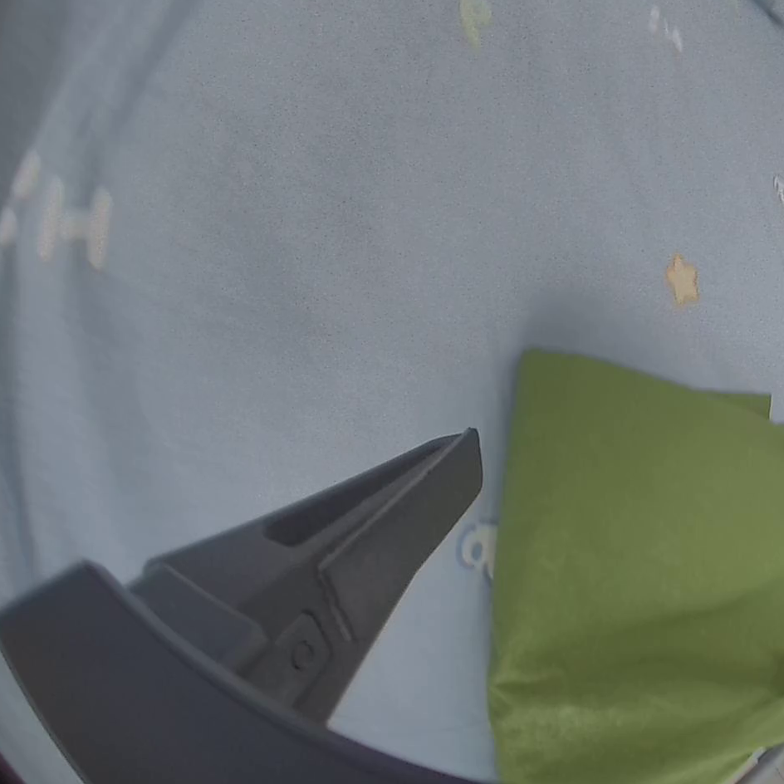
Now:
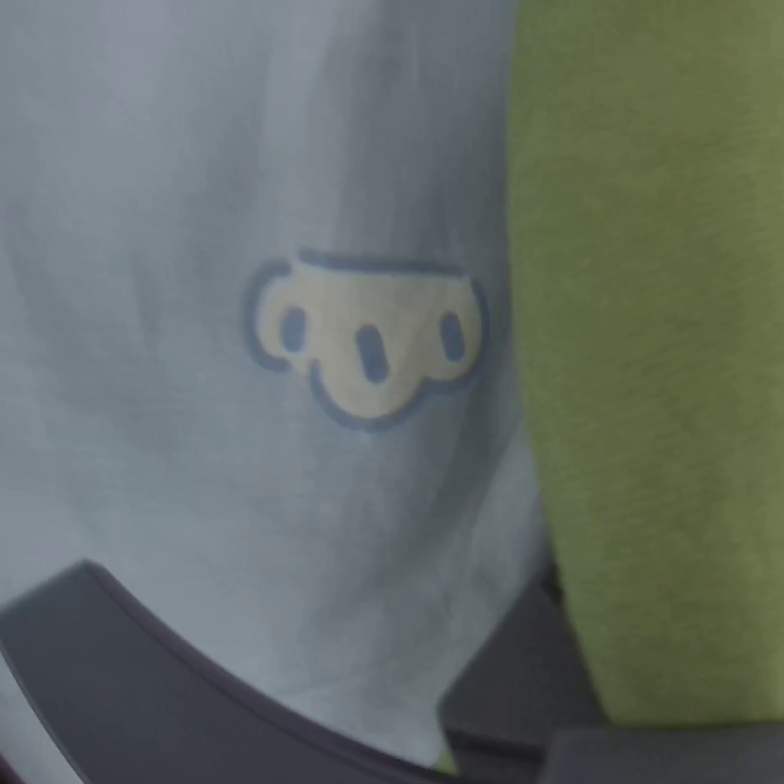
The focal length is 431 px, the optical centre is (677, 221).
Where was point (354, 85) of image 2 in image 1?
[504, 444]
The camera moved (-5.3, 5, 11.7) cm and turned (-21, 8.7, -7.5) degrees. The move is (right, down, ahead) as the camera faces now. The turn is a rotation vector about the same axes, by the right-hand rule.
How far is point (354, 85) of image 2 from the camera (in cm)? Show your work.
In image 1: (504, 444)
Lens distortion: too large to triangulate
Depth by eye ≈ 7.2 cm
